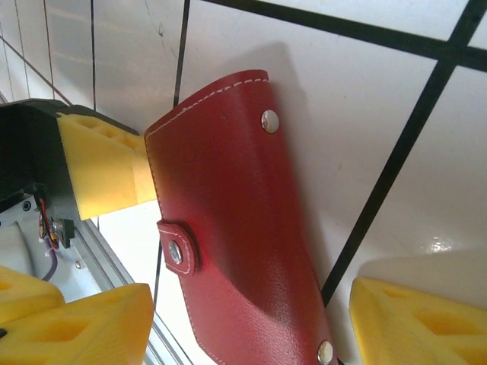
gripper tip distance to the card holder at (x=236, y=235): 19 millimetres
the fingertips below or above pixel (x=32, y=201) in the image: below
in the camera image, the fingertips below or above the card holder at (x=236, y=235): below
